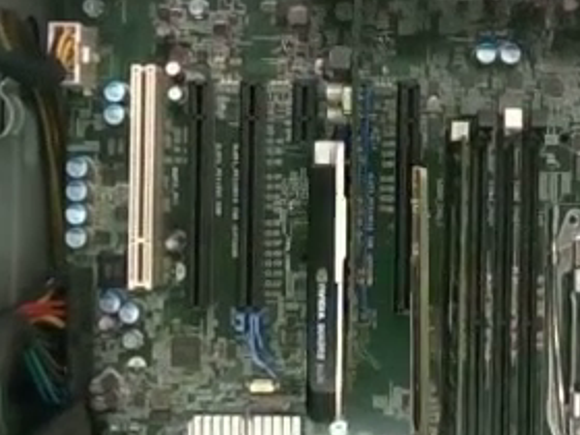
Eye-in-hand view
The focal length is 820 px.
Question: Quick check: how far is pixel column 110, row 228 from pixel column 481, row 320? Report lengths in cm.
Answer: 15.1

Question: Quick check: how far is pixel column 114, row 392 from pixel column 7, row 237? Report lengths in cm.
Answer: 7.8

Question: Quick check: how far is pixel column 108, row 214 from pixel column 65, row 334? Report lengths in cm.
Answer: 4.9

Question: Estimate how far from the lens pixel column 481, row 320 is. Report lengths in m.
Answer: 0.323

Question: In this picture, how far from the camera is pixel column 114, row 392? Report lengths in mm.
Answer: 339

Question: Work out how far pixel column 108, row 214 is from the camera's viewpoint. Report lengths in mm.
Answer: 335

